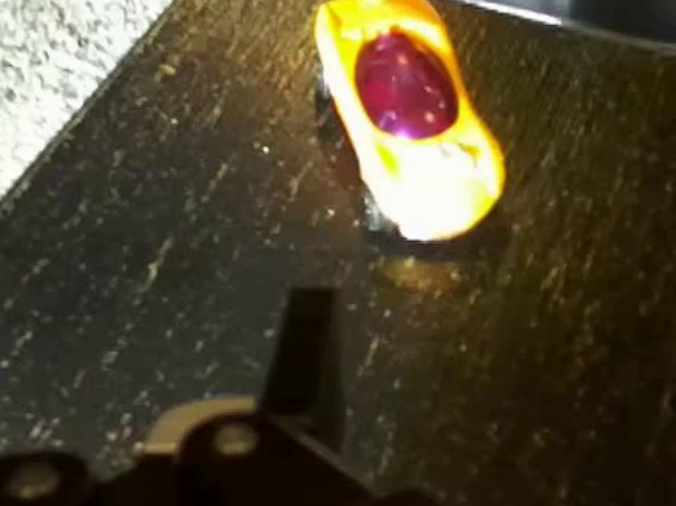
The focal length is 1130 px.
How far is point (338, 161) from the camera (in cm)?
26.4
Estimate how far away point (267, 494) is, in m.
0.106
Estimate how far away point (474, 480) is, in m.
0.208
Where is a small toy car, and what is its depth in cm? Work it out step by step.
Location: (425, 147)
Endpoints: (347, 135), (464, 91)
Apparent span = sqrt((464 - 347)^2 + (135 - 91)^2) = 125 px
Actual span ≈ 2.8 cm
Distance from the camera = focal length * actual span / apparent span = 1130 * 2.8 / 125 = 25.3 cm
